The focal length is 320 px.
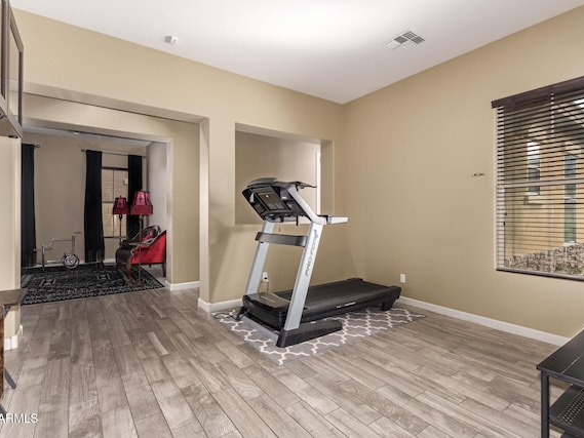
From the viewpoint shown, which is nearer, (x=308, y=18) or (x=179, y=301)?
(x=308, y=18)

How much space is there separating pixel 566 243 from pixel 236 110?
3803 millimetres

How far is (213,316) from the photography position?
3.75 m

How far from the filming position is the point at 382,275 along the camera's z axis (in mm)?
4513

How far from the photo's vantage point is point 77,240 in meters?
7.59

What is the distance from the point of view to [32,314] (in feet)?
12.5

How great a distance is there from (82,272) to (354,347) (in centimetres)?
605

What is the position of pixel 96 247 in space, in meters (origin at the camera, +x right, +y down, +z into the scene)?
(-4.62, 0.68, 7.61)

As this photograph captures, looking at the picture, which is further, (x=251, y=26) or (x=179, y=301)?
(x=179, y=301)

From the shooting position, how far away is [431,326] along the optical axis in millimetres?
3406

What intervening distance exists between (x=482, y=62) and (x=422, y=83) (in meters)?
0.71

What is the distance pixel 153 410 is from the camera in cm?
197

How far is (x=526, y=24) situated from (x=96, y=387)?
15.5 ft

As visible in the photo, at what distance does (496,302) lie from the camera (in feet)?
10.9

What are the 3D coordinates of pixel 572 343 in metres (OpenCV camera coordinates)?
(1.68, 0.75, 1.91)

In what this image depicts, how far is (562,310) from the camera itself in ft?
9.42

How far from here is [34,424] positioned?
184 centimetres

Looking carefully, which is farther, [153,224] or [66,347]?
[153,224]

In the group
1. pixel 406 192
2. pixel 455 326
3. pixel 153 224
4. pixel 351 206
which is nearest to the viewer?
pixel 455 326

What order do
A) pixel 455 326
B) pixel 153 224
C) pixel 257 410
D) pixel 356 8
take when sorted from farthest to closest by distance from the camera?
pixel 153 224, pixel 455 326, pixel 356 8, pixel 257 410

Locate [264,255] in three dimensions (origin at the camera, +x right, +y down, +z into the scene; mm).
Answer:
(-320, 428, 3709)

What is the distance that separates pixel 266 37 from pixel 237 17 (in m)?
0.40

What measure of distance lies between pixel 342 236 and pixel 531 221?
8.42 ft
